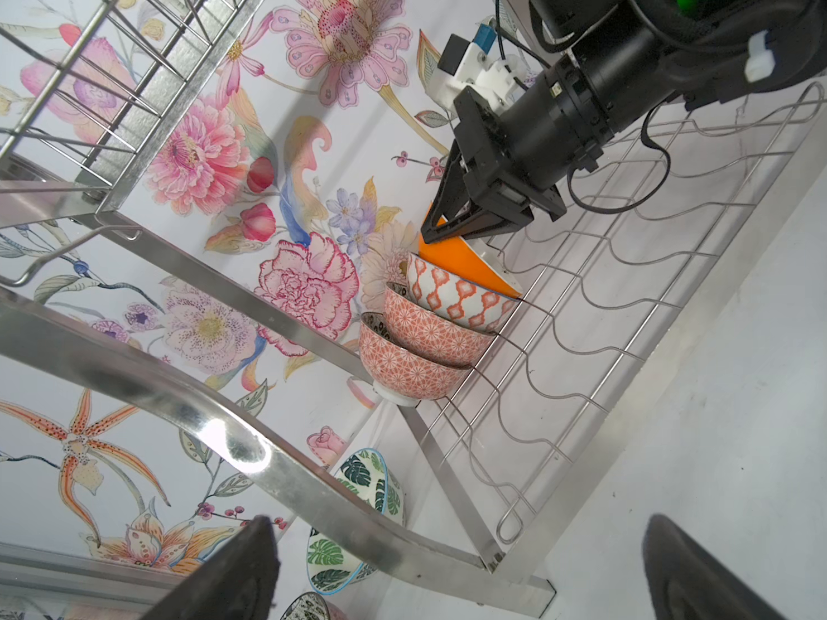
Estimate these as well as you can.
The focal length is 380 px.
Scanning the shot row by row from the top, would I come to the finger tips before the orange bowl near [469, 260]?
No
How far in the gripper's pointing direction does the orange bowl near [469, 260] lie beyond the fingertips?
Approximately 0.232 meters
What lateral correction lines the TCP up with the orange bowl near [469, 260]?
0.007 meters right
